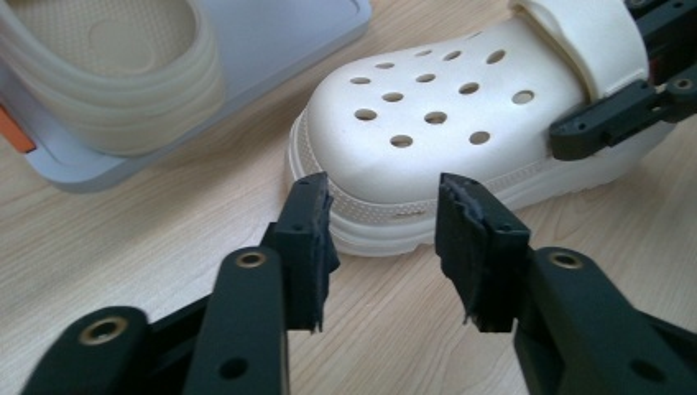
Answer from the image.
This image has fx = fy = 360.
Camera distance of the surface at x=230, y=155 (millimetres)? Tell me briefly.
That's 210 millimeters.
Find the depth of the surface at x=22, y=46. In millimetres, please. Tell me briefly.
Close to 144 millimeters.
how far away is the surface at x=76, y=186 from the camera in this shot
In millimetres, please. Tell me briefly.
About 178 millimeters.
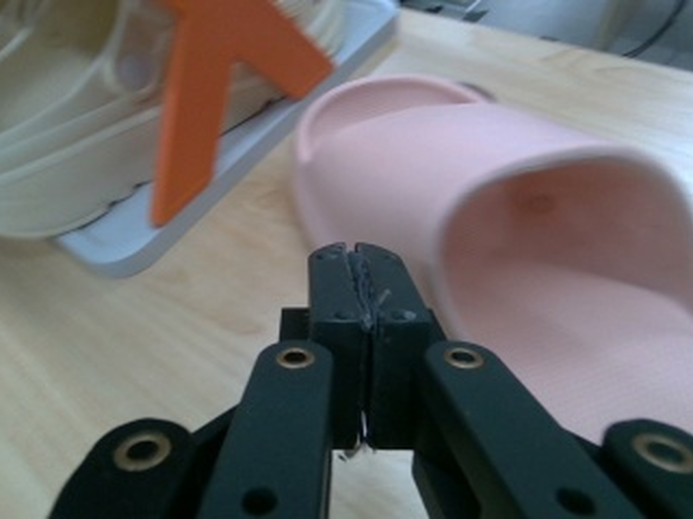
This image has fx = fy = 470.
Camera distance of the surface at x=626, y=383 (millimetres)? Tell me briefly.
That's 161 millimeters.
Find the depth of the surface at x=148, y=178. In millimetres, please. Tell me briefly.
Close to 234 millimeters.
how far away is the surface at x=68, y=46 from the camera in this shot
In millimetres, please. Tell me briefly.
About 241 millimeters.
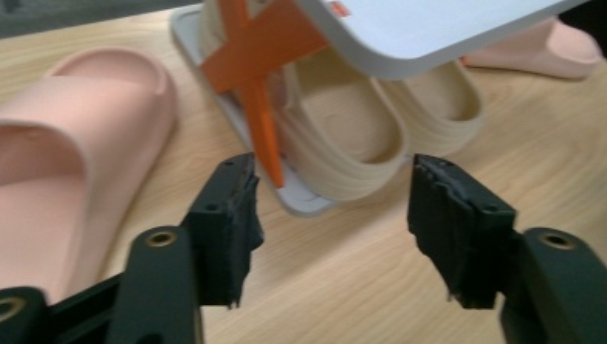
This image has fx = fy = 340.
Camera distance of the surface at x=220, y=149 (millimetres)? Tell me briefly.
That's 293 millimeters.
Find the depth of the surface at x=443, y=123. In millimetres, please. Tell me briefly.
Close to 277 millimeters.
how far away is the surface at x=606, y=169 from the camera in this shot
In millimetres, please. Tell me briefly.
About 386 millimeters.
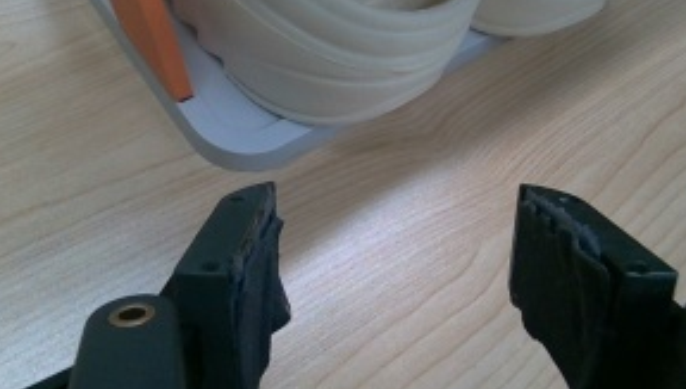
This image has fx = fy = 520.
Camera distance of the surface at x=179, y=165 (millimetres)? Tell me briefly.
That's 178 millimeters.
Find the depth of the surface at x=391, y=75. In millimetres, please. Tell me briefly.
Close to 159 millimeters.
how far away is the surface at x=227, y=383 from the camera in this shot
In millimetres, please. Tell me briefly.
About 77 millimeters.
